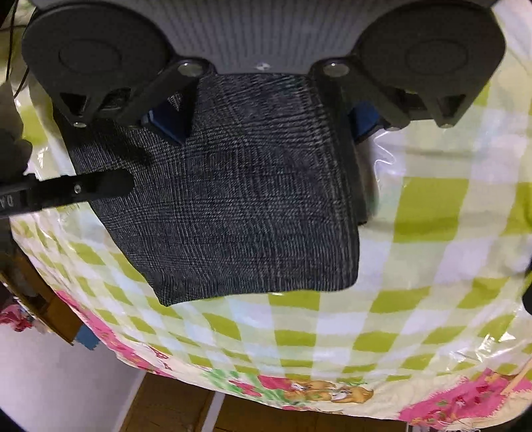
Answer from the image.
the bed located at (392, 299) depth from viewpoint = 208 millimeters
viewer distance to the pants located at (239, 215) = 142 millimeters
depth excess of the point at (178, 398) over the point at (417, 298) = 1799 millimeters
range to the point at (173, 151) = 141 millimeters
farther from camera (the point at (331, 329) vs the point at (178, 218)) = the point at (331, 329)
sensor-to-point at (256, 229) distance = 143 millimeters
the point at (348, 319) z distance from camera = 243 millimeters
